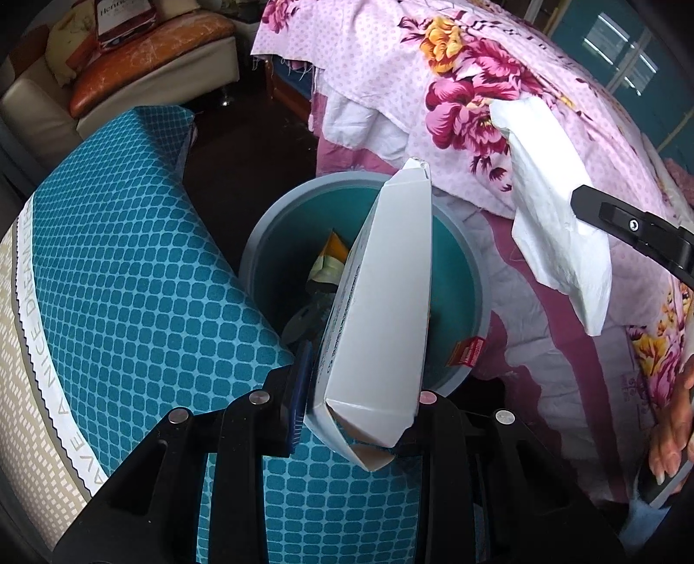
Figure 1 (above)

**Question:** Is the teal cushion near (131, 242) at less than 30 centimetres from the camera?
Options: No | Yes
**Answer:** Yes

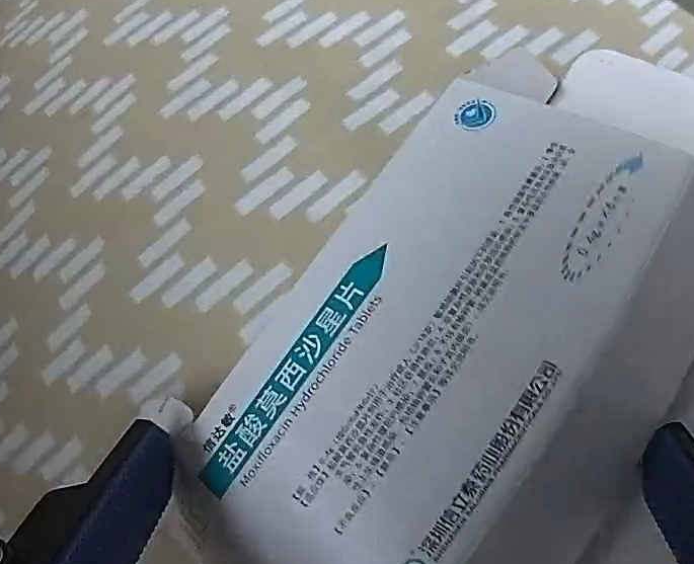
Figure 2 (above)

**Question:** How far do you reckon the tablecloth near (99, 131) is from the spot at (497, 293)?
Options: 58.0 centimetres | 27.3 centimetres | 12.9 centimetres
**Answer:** 12.9 centimetres

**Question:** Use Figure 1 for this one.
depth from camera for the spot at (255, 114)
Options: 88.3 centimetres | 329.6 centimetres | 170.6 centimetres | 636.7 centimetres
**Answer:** 88.3 centimetres

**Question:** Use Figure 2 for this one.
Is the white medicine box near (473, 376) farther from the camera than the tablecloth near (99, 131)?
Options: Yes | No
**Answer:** No

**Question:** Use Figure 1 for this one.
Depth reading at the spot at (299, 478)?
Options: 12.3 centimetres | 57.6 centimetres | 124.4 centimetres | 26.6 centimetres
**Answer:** 12.3 centimetres

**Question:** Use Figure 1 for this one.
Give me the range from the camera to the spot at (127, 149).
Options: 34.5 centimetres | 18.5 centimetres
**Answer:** 18.5 centimetres

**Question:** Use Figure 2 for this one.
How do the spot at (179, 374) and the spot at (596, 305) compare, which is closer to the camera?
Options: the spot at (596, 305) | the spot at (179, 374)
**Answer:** the spot at (596, 305)

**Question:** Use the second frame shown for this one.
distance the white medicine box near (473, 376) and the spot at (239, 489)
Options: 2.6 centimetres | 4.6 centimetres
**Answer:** 4.6 centimetres

